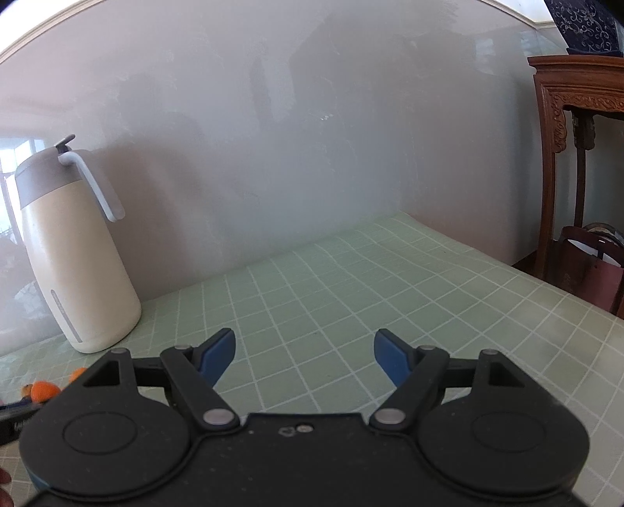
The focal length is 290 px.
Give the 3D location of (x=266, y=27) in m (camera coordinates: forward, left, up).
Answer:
(0.338, 0.063, 0.372)

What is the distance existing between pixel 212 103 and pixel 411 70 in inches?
14.38

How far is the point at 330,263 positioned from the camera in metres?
0.390

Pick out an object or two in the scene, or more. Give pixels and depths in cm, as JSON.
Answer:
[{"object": "pale green table", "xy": [351, 280], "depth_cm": 33.8}, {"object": "glossy grey wall", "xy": [312, 136], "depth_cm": 42.3}]

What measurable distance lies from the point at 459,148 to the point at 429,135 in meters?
0.091

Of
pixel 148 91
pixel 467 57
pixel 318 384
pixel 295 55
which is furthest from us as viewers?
pixel 467 57

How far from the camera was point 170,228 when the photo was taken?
400 millimetres

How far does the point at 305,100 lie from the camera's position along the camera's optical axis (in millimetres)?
401

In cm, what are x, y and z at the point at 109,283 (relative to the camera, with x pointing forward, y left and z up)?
(29.8, 24.2, -2.2)

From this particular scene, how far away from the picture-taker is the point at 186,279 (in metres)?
0.432

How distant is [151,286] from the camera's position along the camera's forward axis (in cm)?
41.6

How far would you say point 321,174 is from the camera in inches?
17.63

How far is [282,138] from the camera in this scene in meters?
0.411

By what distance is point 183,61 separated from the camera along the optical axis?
0.322 metres

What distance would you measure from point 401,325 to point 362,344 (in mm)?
40

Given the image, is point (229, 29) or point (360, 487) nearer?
point (360, 487)

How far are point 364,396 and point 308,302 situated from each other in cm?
14.3

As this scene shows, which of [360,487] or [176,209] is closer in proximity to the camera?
[360,487]
